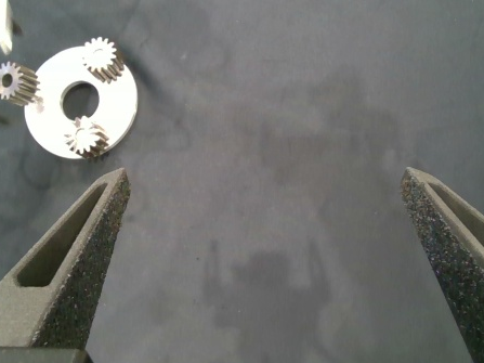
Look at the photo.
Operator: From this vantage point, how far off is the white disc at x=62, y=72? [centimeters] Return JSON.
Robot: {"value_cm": 41.7}
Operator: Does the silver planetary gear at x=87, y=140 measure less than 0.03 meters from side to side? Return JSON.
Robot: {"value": false}
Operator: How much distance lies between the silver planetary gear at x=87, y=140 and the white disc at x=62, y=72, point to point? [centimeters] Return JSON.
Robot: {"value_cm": 9.8}
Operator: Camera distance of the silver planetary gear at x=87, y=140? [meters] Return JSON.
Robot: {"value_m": 0.392}
